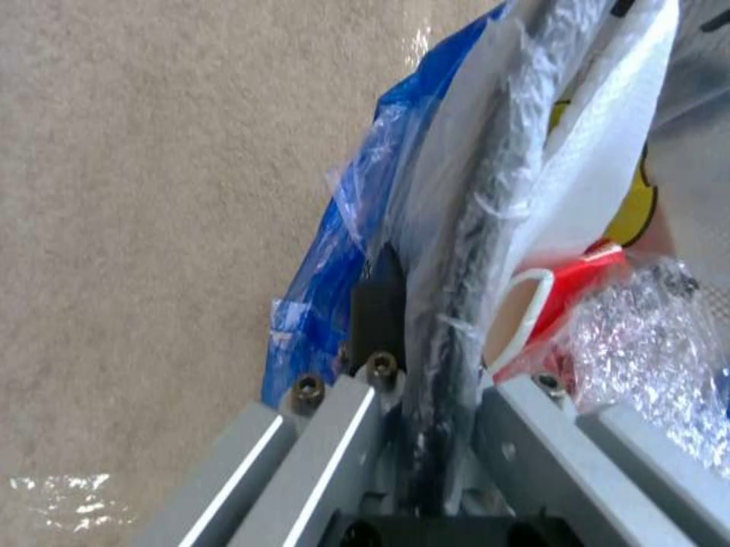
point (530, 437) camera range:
73 millimeters
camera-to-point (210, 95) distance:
380 millimeters
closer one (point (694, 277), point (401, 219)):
point (401, 219)
